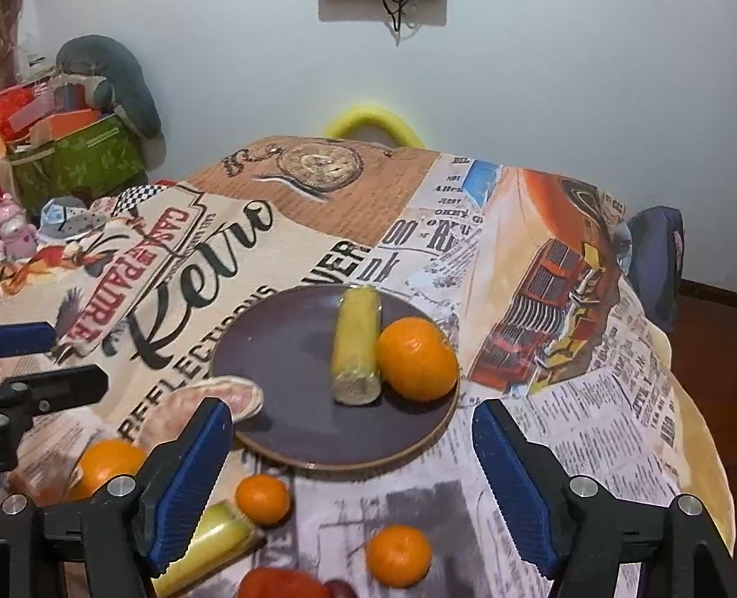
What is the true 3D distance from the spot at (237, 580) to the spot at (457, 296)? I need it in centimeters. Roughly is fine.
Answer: 31 centimeters
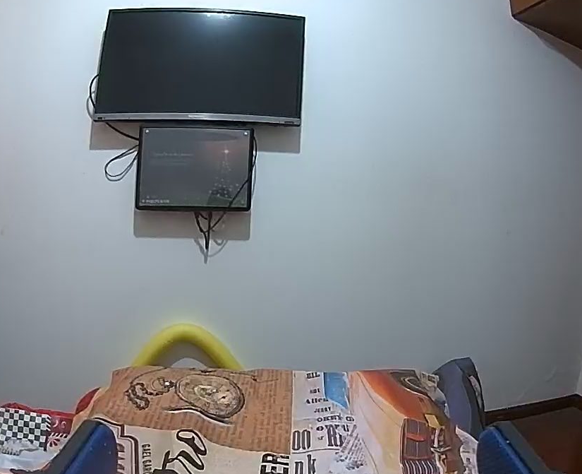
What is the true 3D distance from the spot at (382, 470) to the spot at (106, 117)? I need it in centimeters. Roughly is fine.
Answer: 133 centimeters
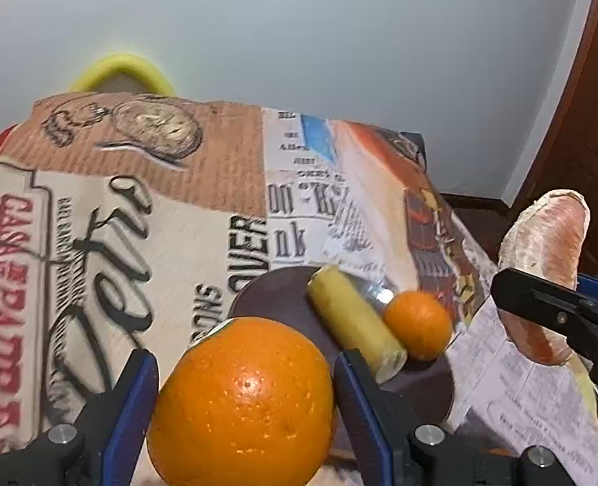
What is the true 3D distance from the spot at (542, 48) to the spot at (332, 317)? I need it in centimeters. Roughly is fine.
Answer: 209 centimeters
